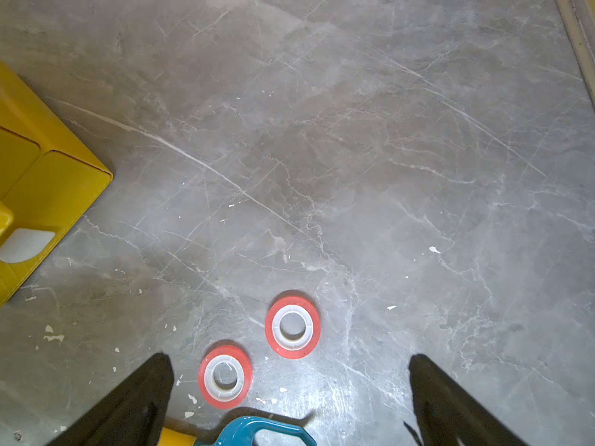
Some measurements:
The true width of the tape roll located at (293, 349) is 2 inches.
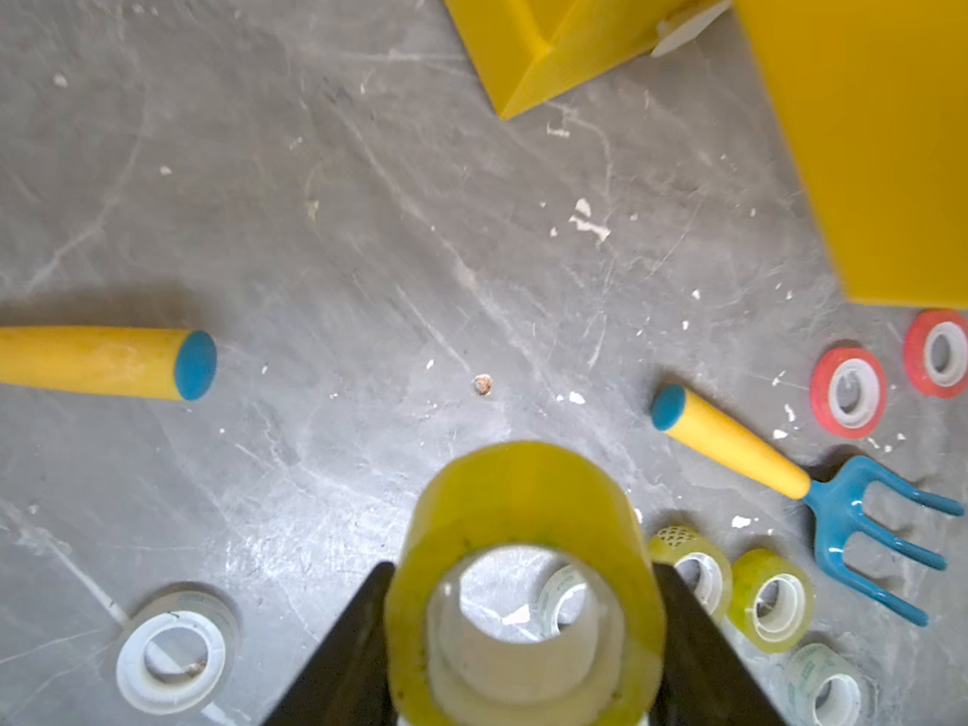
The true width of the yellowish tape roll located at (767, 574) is 2 inches.
